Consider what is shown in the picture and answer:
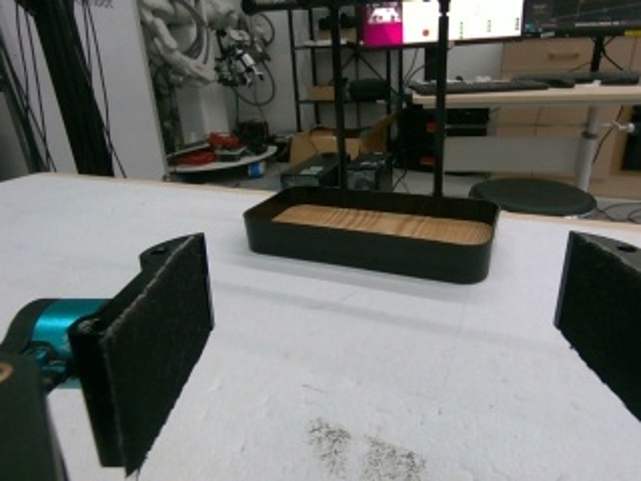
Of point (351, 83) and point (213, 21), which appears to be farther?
point (351, 83)

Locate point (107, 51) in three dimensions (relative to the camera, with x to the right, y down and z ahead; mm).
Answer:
(-889, -791, 1845)

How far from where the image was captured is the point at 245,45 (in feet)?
9.30

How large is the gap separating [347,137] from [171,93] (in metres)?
1.11

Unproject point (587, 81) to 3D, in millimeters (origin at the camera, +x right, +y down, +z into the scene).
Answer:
(929, -553, 1465)

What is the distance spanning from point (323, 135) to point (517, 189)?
1806mm

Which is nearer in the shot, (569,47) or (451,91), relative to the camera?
(451,91)

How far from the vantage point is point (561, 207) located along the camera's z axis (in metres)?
1.02

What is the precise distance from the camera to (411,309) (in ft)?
0.89

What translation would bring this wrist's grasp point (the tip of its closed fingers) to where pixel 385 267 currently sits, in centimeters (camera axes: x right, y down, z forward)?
(3.4, 1.3, 20.3)

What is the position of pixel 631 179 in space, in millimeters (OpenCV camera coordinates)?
(1604, -314, 2161)

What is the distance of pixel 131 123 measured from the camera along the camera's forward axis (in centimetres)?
199.4

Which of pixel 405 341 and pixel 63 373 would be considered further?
pixel 405 341

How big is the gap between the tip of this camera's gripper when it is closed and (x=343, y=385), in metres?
0.12

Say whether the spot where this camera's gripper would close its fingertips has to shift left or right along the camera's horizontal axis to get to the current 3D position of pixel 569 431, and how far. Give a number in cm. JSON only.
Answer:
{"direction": "right", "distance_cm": 9.1}

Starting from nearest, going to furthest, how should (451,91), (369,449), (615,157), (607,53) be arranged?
(369,449) < (451,91) < (607,53) < (615,157)

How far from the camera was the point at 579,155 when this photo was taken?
167.5 cm

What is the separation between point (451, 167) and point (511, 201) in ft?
2.83

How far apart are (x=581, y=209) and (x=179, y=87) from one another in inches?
95.60

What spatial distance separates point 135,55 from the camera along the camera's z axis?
1.95m

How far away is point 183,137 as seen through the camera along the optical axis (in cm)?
284.9

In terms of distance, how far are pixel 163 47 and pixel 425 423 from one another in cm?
267.9

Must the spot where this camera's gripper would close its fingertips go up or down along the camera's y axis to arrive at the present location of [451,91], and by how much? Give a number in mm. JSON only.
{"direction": "up", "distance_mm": 507}

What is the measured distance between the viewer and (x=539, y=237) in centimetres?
35.3

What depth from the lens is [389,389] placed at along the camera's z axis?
0.21 m

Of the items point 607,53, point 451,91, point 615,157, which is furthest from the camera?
point 615,157

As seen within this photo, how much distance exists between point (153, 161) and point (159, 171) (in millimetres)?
58
